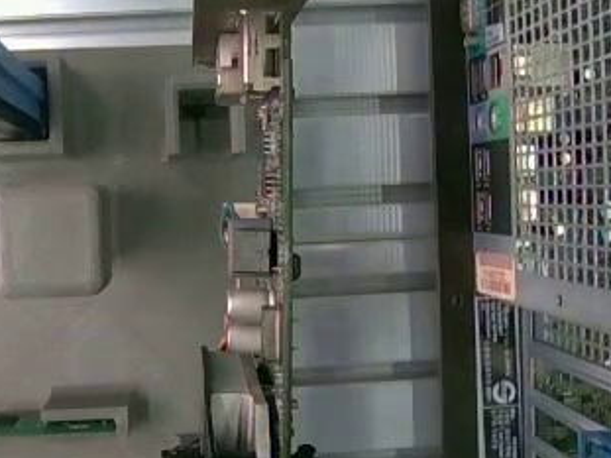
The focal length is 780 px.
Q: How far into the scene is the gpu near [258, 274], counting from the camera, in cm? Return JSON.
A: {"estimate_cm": 14.7}
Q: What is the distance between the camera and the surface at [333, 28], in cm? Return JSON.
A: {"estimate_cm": 34.5}
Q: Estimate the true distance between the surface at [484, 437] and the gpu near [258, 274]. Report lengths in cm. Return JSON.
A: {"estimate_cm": 22.9}
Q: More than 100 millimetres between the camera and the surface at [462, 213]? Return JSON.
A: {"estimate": true}
